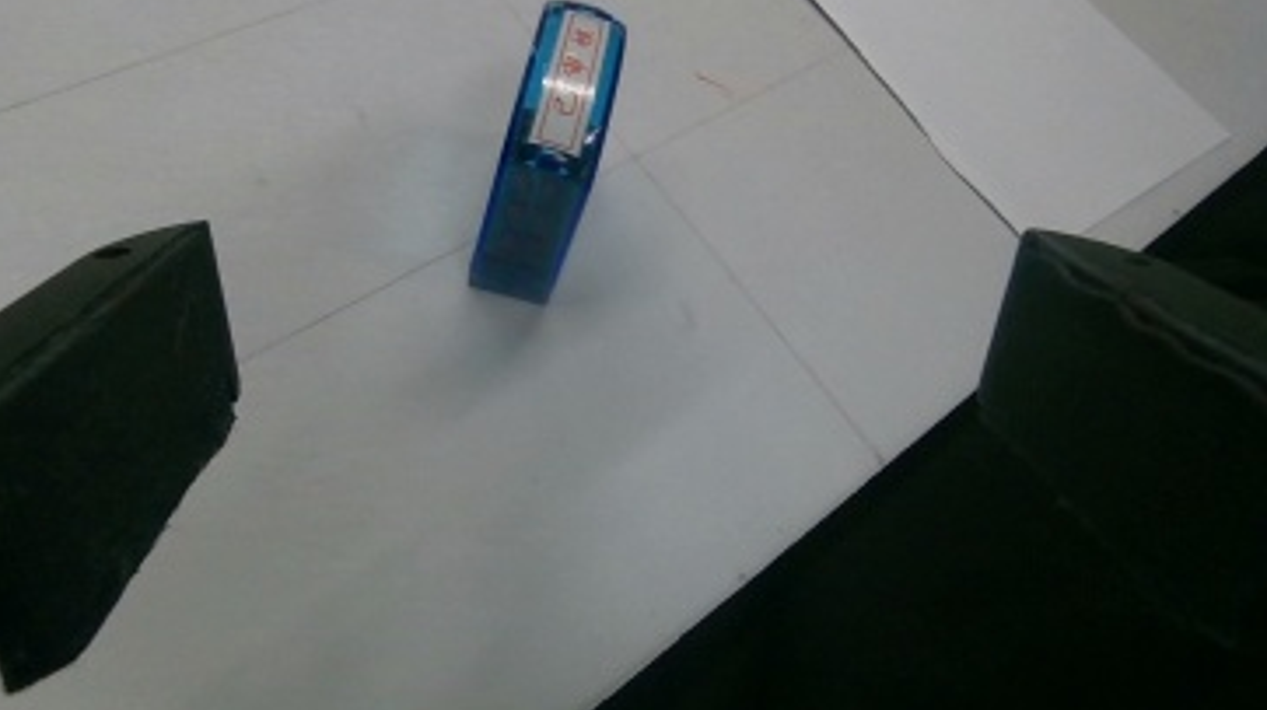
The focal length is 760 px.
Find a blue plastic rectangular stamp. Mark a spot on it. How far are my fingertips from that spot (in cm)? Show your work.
Where the fingertips would meet: pixel (589, 289), depth ≈ 10.8 cm
Blue plastic rectangular stamp: pixel (565, 103), depth ≈ 15.1 cm
Forward = object depth − fingertip depth = 15.1 − 10.8 = 4.3 cm
Right of the fingertips ≈ -0.3 cm
Down from the fingertips ≈ -3.9 cm
Total distance = √(forward² + right² + down²) = √(4.3² + (-0.3)² + (-3.9)²) = 5.8 cm
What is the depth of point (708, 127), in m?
0.229
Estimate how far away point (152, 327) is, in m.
0.074
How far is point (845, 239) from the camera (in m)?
0.220
